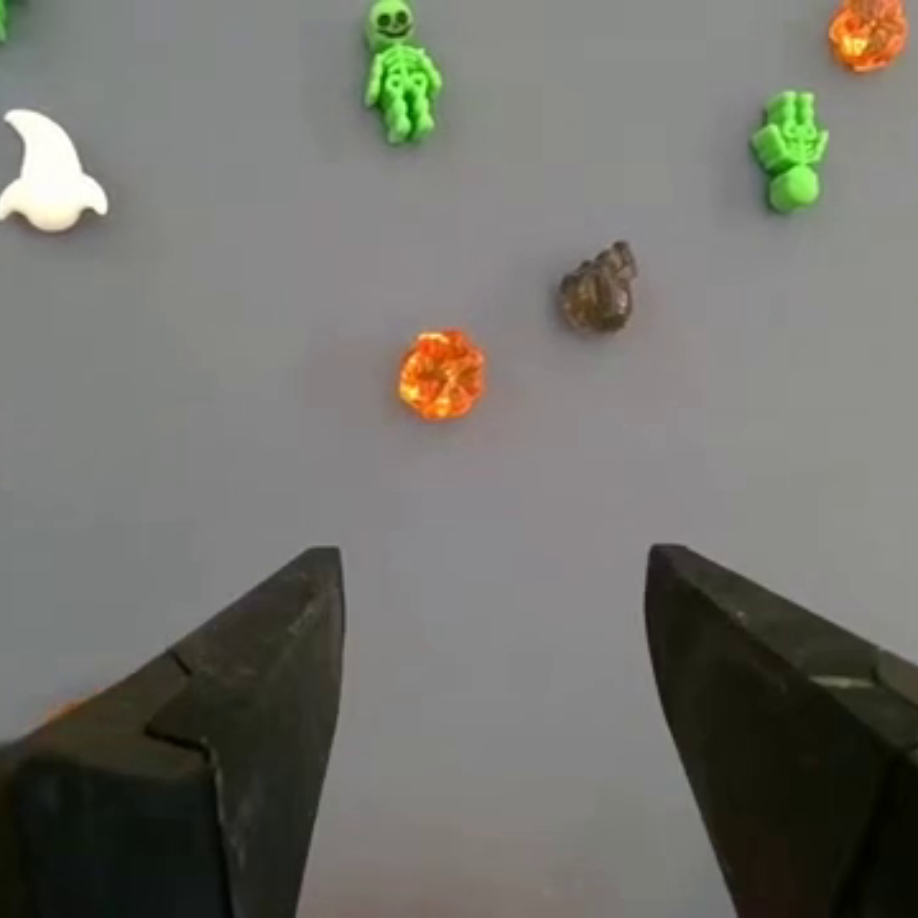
The approach depth from the fingertips to the green skeleton is about 14 cm.
The move that takes the tool tip to the orange pumpkin, in its own frame, is 0 cm to the left, 0 cm up and 11 cm forward.
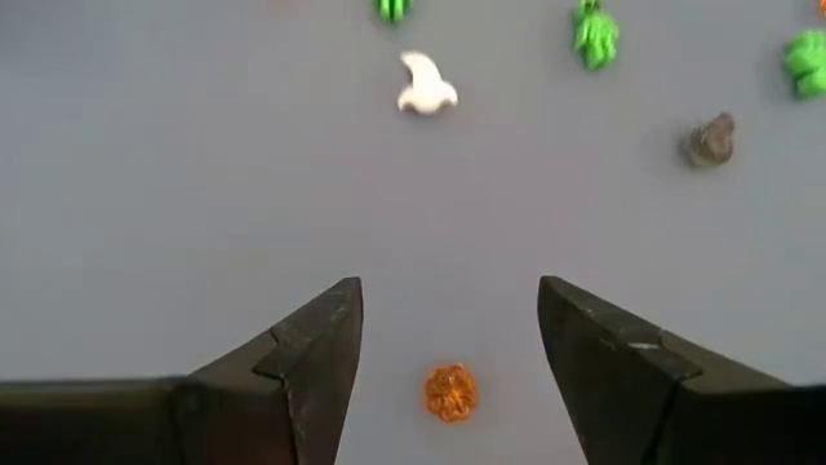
The approach depth from the fingertips to the ribbed orange pumpkin is about 4 cm.
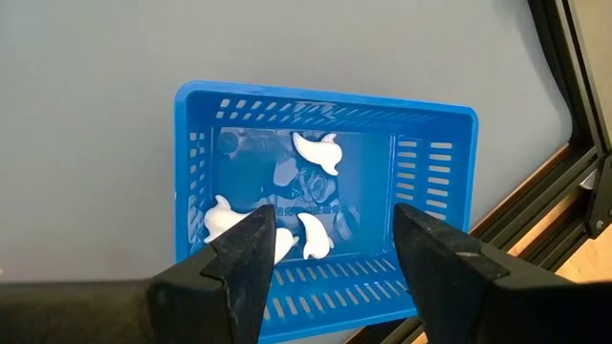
The approach depth from the fingertips to the blue tray @ column 435, row 157 is about 8 cm.
